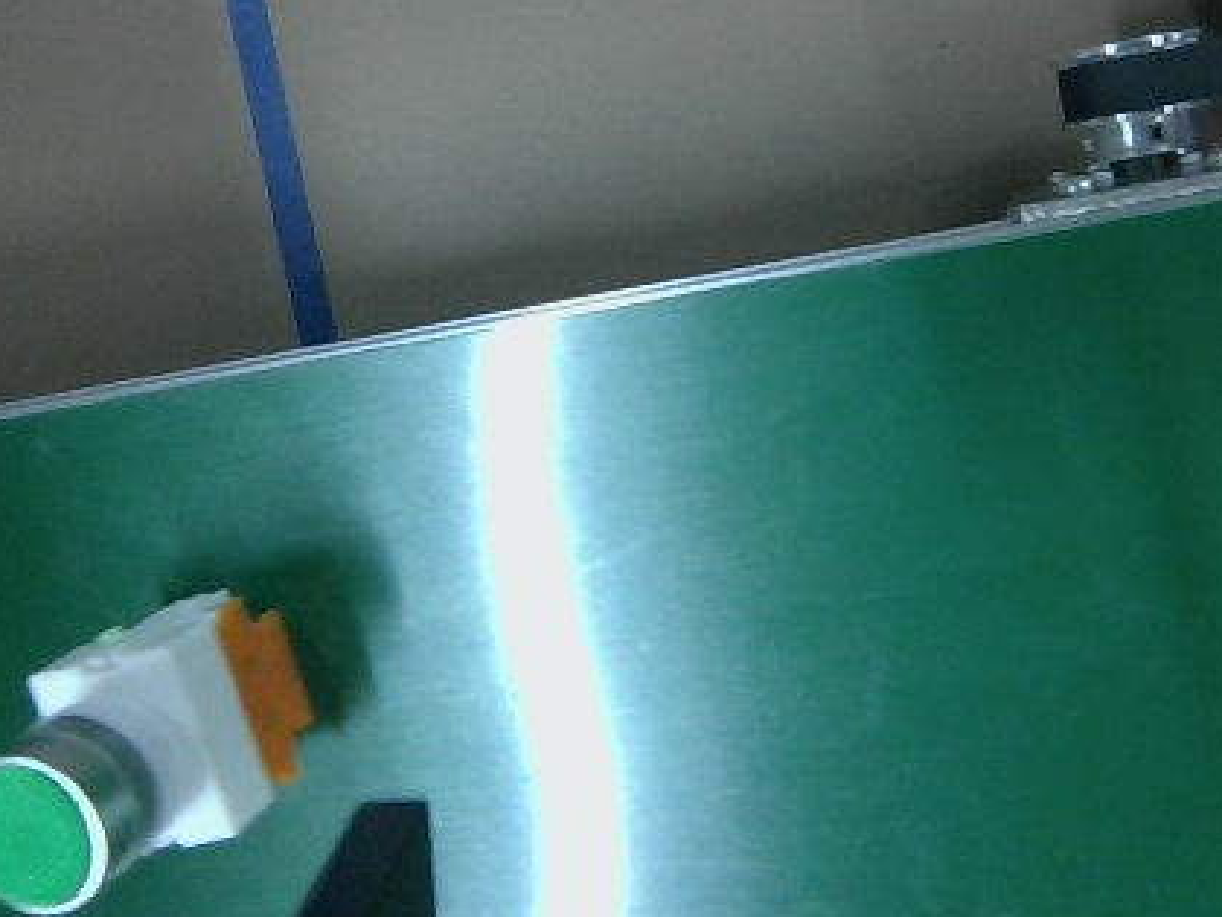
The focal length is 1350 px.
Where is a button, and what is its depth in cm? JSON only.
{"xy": [132, 743], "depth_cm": 24.1}
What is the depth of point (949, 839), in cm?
24.7
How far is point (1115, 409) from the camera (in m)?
0.229
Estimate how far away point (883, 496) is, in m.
0.240
